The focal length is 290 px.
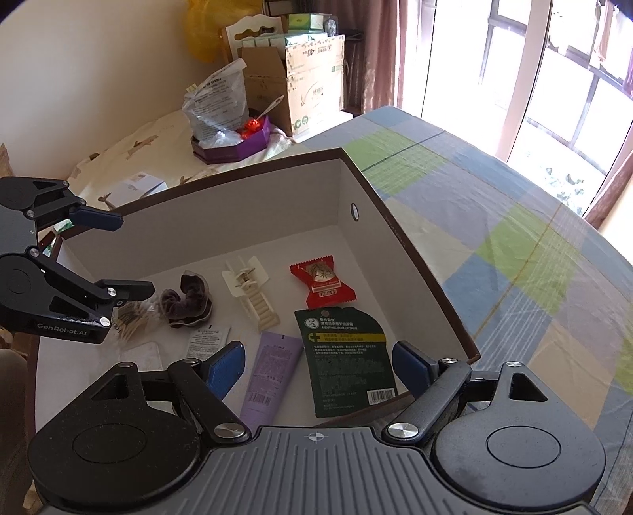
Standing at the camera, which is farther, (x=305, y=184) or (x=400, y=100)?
(x=400, y=100)

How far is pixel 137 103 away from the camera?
1.171 m

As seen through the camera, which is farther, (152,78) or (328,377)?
(152,78)

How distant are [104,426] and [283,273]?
0.988 feet

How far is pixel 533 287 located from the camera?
323 mm

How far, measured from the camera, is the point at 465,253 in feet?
1.180

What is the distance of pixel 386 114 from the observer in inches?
23.19

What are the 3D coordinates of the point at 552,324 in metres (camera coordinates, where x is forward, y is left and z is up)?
(0.290, -0.308, -0.066)

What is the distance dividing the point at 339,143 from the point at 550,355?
0.487m

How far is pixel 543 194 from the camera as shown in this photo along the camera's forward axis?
437 mm

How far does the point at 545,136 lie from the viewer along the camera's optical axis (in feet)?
4.215

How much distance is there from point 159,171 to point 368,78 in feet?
3.676

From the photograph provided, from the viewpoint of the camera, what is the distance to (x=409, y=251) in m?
0.224

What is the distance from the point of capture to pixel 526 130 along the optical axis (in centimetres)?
117.4

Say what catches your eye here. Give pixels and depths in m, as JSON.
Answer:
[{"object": "plastic bag", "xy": [215, 106], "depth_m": 0.970}, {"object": "checked bedspread", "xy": [514, 246], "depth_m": 0.365}, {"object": "purple box", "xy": [238, 149], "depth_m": 0.947}]

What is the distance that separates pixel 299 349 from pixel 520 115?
162.8cm

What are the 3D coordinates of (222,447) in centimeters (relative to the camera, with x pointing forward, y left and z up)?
(5.2, 2.0, -3.7)

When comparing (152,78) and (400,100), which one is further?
(400,100)
